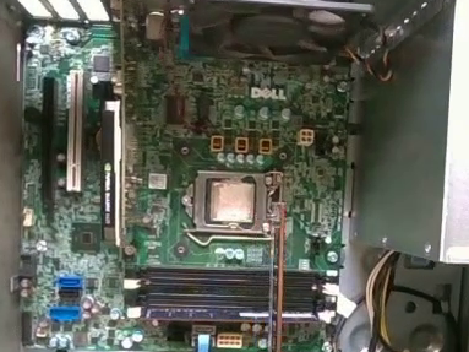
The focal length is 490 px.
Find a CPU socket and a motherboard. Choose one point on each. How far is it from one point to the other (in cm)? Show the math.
CPU socket: at (228, 201), depth ~ 37.0 cm
Motherboard: at (165, 157), depth ~ 37.0 cm
Gap across the image ~ 5.8 cm
Depth gap = 37.0 - 37.0 = 0.0 cm
Straight-line distance = sqrt(gap across the image**2 + depth gap**2) = sqrt(5.8**2 + 0.0**2) = 5.8 cm
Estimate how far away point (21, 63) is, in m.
0.35
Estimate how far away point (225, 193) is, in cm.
36.9
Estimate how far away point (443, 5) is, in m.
0.24
